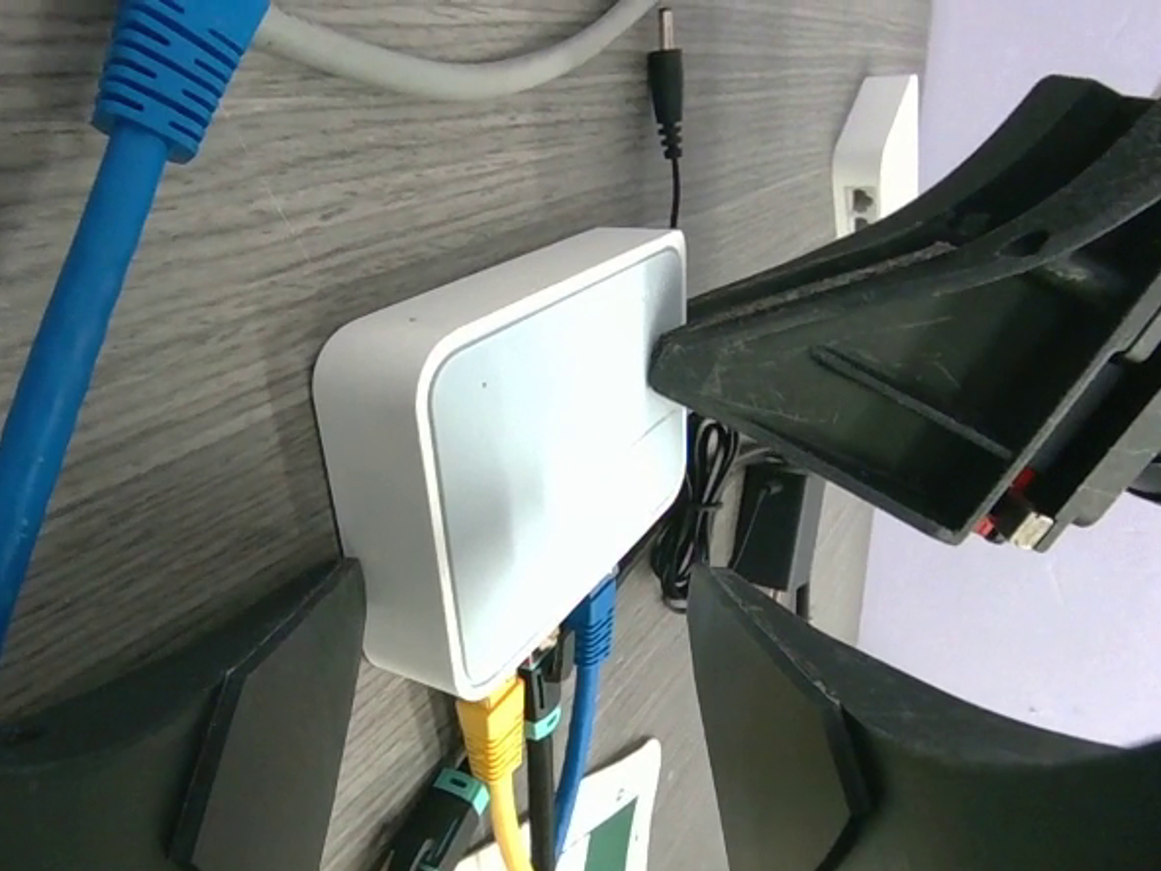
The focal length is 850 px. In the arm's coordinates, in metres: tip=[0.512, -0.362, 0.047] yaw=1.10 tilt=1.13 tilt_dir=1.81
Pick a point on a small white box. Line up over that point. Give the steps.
Small white box: at (504, 442)
Going straight down, the gripper lands at: (497, 571)
Offset right in the picture ~ 0.003 m
Offset up in the picture ~ 0.023 m
Picture right, in the arm's axes = (cos(yaw), sin(yaw)) = (cos(1.10), sin(1.10)) = (0.454, 0.891)
Picture up, in the arm's axes = (-sin(yaw), cos(yaw)) = (-0.891, 0.454)
Move = offset right * picture right + offset up * picture up = 0.003 * (0.454, 0.891) + 0.023 * (-0.891, 0.454) = (-0.019, 0.013) m
New position = tip + move = (0.512, -0.362) + (-0.019, 0.013) = (0.493, -0.349) m
Distance to move = sqrt((-0.019)**2 + 0.013**2) = 0.023 m
Already lined up (within 0.02 m)? 0.023 >= 0.02, so no
